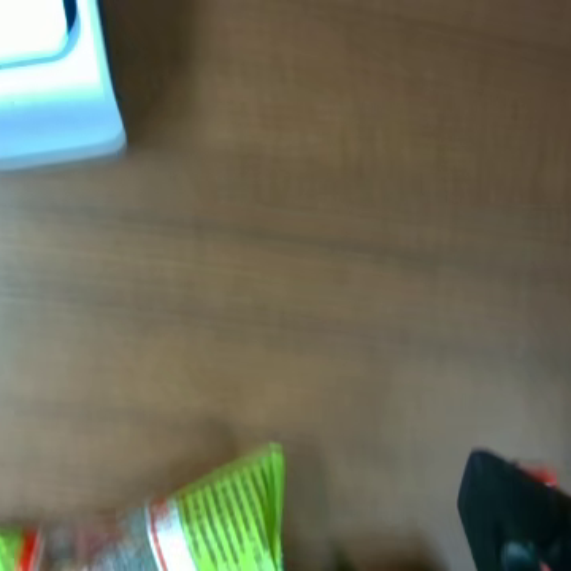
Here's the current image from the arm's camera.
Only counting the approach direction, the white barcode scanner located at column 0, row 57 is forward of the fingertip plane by 16 cm.
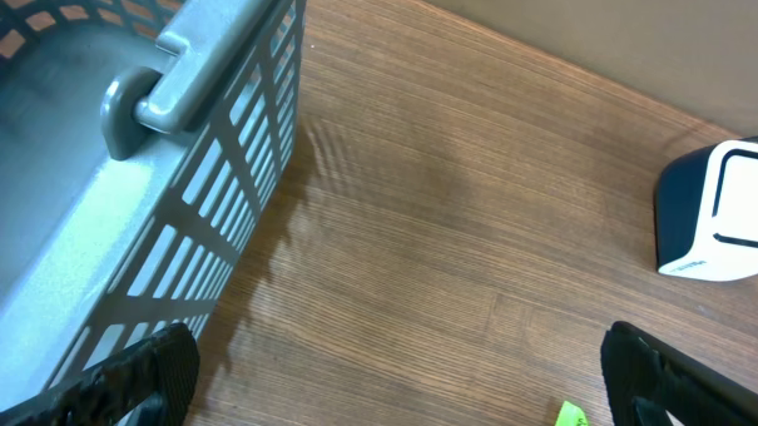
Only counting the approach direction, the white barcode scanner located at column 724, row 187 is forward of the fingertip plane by 26 cm.
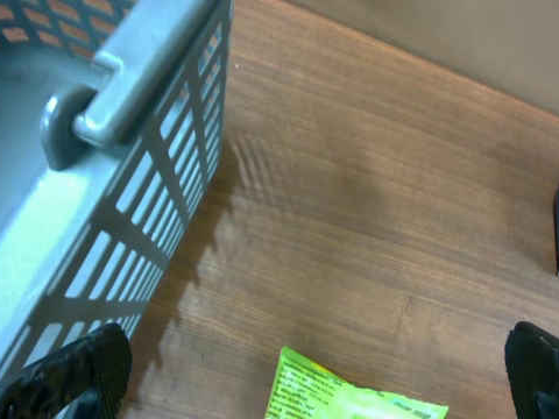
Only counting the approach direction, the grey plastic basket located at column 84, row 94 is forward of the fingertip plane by 5 cm.
